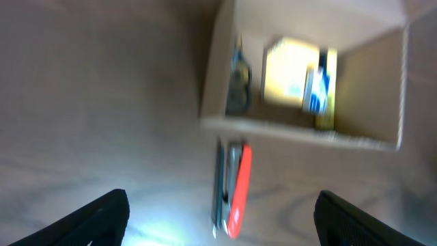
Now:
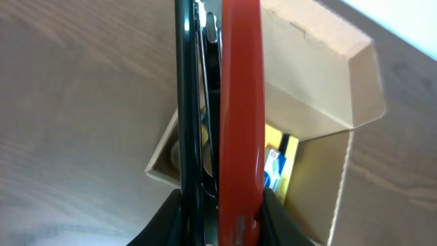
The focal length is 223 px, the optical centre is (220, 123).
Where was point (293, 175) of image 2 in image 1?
[338, 92]
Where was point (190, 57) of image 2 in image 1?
moved
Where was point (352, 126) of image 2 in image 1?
[405, 22]
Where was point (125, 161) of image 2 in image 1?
[174, 118]
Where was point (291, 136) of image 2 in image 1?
[328, 53]
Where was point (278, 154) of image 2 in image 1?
[322, 71]
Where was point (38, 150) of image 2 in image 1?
[88, 129]
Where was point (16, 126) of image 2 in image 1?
[56, 111]
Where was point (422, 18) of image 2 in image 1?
out of view
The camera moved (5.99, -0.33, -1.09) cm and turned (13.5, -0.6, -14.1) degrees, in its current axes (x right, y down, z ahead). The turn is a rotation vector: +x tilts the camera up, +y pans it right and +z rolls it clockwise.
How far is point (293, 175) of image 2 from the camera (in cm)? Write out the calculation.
Match in image 1: (338, 92)
Lens distortion: small
Without the rotation = (338, 92) rotated by (-13.5, 0.6, 14.1) degrees = (340, 175)
Shift in x = 340 − 293 = 47 px
Pixels from centre = 340 − 220 = 120 px
Depth = (focal length × move right − pixels from centre × move ahead) ÷ shift = (223 × 5.99 − 120 × (-1.09)) ÷ 47 = (1335.77 − (-130.8)) ÷ 47 = 1466.57 ÷ 47 = 31.2 cm
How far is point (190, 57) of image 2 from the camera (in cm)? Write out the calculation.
Match in image 1: it moved, so can't triangulate
Estimated depth ≈ 7.7 cm
